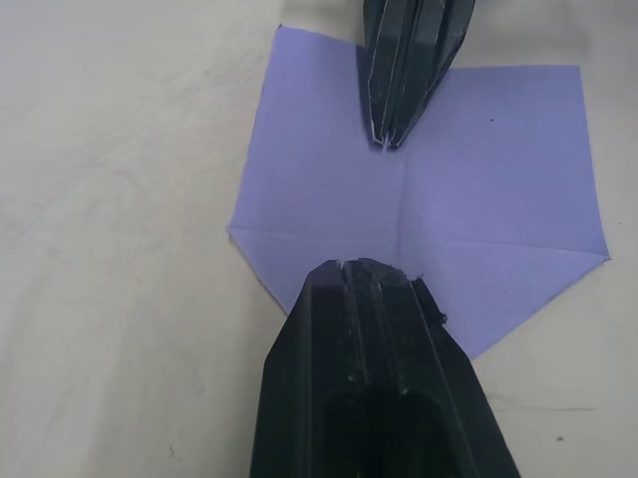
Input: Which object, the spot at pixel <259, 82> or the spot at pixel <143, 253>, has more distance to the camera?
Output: the spot at pixel <259, 82>
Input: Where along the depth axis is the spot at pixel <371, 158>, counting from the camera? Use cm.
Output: roughly 11.2 cm
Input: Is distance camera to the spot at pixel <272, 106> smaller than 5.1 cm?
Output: no
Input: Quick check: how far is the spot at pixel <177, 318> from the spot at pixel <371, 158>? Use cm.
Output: roughly 6.8 cm
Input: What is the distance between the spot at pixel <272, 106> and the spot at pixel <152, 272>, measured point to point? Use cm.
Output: roughly 6.1 cm
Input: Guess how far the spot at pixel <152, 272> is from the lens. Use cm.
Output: roughly 10.7 cm
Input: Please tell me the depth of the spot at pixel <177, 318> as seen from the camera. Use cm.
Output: roughly 10.0 cm
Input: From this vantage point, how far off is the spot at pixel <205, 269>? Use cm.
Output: roughly 10.5 cm
